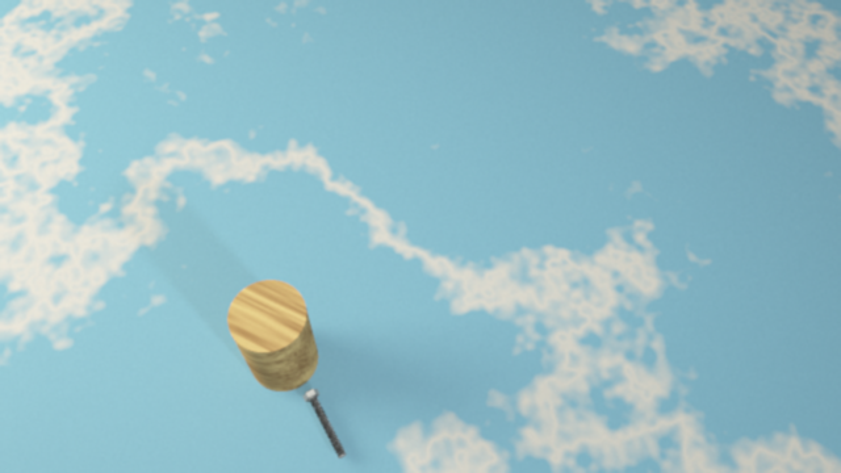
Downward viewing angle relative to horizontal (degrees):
61
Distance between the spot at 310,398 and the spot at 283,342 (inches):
1.9
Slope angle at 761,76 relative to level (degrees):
0
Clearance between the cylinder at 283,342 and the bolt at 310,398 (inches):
0.2
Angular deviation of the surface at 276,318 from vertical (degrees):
90
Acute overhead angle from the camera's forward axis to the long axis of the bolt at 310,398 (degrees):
34
